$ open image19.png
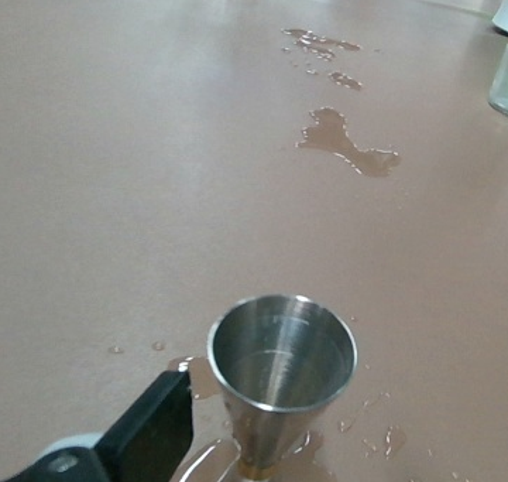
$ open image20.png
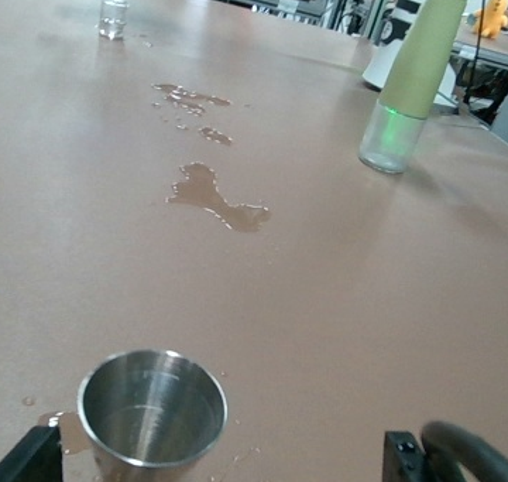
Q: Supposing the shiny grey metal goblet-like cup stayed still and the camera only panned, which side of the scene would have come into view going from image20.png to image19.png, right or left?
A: left
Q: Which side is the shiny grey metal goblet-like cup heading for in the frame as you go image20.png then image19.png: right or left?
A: right
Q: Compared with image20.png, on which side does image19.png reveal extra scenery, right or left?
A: left
